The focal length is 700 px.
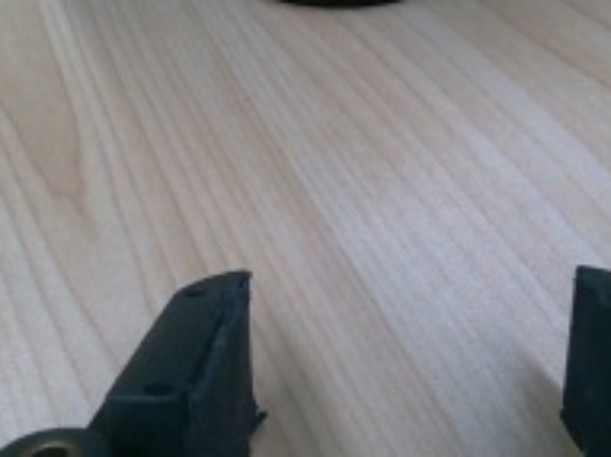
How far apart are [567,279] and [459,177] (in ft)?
0.093

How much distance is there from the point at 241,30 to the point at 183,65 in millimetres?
16

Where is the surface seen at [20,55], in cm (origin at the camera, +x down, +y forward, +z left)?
(-3.7, 15.8, 6.2)

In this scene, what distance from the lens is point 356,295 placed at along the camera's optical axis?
118 millimetres

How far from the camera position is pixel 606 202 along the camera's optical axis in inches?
4.95

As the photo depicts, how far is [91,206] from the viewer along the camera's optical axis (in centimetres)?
13.3

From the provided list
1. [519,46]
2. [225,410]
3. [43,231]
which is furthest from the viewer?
[519,46]

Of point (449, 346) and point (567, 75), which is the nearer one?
point (449, 346)

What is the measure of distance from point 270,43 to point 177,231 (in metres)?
0.052

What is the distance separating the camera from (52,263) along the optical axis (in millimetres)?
126

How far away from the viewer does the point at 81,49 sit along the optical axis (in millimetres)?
159

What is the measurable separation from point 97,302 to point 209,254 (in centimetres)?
2.1

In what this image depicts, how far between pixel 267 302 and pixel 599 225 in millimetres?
61

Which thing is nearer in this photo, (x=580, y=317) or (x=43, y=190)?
(x=580, y=317)

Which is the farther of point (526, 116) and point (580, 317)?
point (526, 116)

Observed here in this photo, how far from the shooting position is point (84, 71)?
0.507ft

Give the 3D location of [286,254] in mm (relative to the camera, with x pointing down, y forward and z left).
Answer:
(5, 124, 3)

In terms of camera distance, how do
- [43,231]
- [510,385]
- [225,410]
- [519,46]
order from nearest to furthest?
1. [225,410]
2. [510,385]
3. [43,231]
4. [519,46]

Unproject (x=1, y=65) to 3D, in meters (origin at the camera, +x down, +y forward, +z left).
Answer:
(-0.035, 0.157, 0.066)

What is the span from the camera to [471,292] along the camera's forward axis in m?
0.117

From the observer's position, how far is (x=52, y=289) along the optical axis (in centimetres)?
12.3

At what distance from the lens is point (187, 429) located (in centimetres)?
6.1
